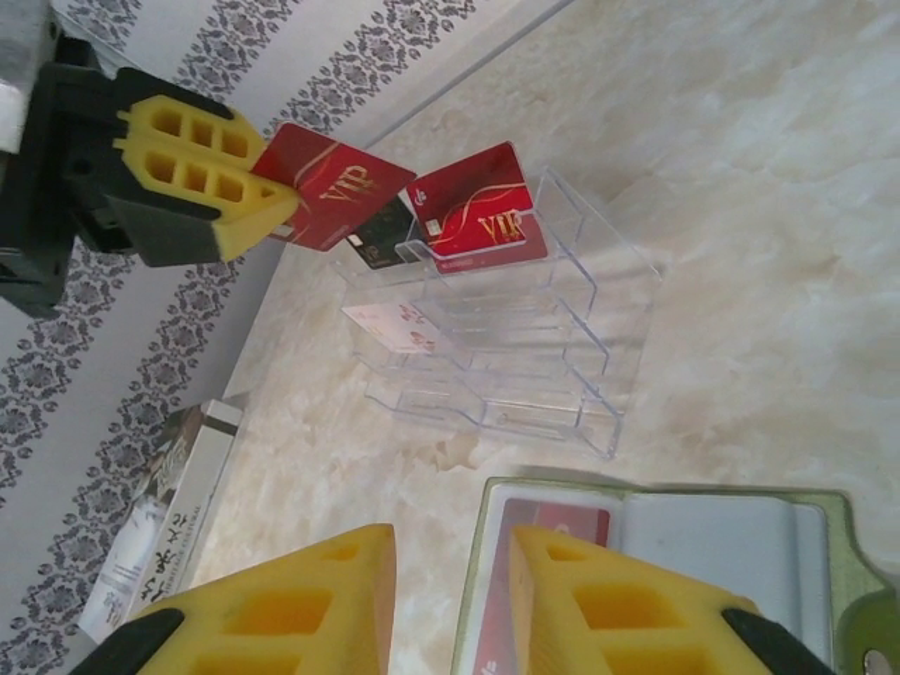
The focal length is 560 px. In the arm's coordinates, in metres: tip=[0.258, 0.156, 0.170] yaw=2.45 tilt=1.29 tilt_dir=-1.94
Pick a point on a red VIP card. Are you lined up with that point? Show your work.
Red VIP card: pixel (331, 184)
Spot straight below the gripper: (807, 669)
Gap right in the picture: about -0.057 m
Gap up in the picture: about 0.155 m
Picture right, in the arm's axes = (cos(yaw), sin(yaw)) = (cos(2.45), sin(2.45)) = (-0.770, 0.638)
Picture up, in the arm's axes = (-sin(yaw), cos(yaw)) = (-0.638, -0.770)
Move = gap right * picture right + gap up * picture up = -0.057 * (-0.770, 0.638) + 0.155 * (-0.638, -0.770) = (-0.055, -0.156) m
Target = tip + move = (0.258, 0.156) + (-0.055, -0.156) = (0.203, 0.000) m
Distance to move = sqrt((-0.055)^2 + (-0.156)^2) = 0.165 m
Lined up (within 0.02 m)? 0.165 >= 0.02, so no
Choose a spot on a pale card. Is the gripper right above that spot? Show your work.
Pale card: pixel (401, 324)
Spot straight below the gripper: (807, 669)
Gap right in the picture: about -0.148 m
Gap up in the picture: about 0.207 m
Picture right, in the arm's axes = (cos(yaw), sin(yaw)) = (cos(2.45), sin(2.45)) = (-0.770, 0.638)
Picture up, in the arm's axes = (-sin(yaw), cos(yaw)) = (-0.638, -0.770)
Move = gap right * picture right + gap up * picture up = -0.148 * (-0.770, 0.638) + 0.207 * (-0.638, -0.770) = (-0.018, -0.254) m
Target = tip + move = (0.258, 0.156) + (-0.018, -0.254) = (0.240, -0.098) m
Distance to move = sqrt((-0.018)^2 + (-0.254)^2) = 0.255 m
Lined up (within 0.02 m)? 0.255 >= 0.02, so no
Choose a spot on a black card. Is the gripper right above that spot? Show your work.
Black card: pixel (377, 243)
Spot straight below the gripper: (807, 669)
Gap right in the picture: about -0.138 m
Gap up in the picture: about 0.252 m
Picture right, in the arm's axes = (cos(yaw), sin(yaw)) = (cos(2.45), sin(2.45)) = (-0.770, 0.638)
Picture up, in the arm's axes = (-sin(yaw), cos(yaw)) = (-0.638, -0.770)
Move = gap right * picture right + gap up * picture up = -0.138 * (-0.770, 0.638) + 0.252 * (-0.638, -0.770) = (-0.055, -0.282) m
Target = tip + move = (0.258, 0.156) + (-0.055, -0.282) = (0.203, -0.126) m
Distance to move = sqrt((-0.055)^2 + (-0.282)^2) = 0.287 m
Lined up (within 0.02 m)? 0.287 >= 0.02, so no
